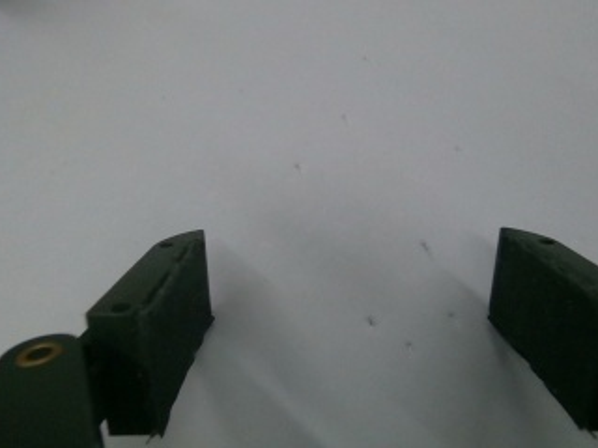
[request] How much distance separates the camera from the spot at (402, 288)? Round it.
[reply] approximately 0.11 m
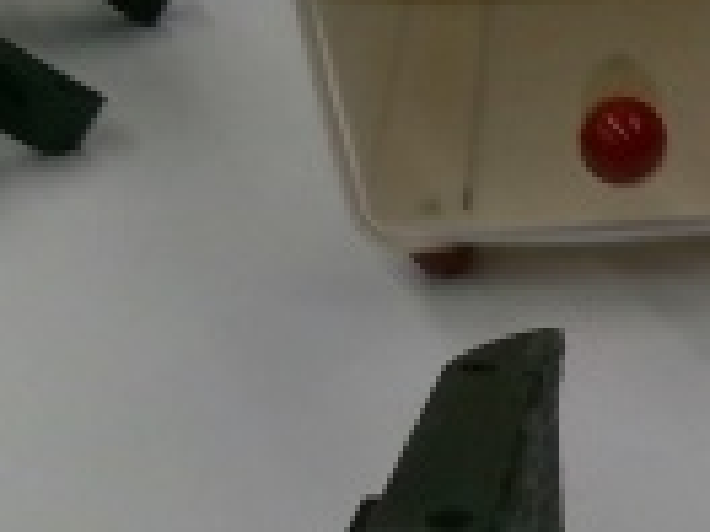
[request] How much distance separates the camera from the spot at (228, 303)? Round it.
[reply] approximately 0.30 m
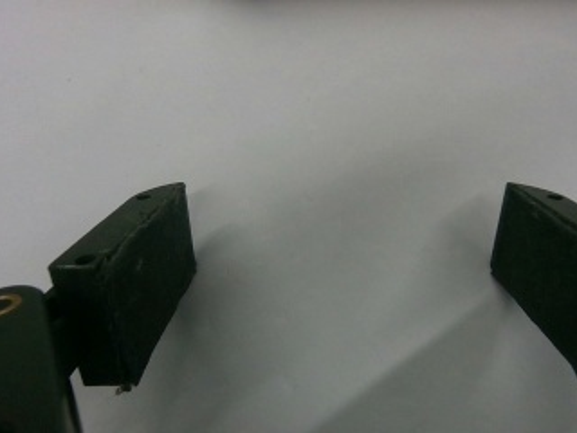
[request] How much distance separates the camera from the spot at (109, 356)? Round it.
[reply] approximately 0.07 m
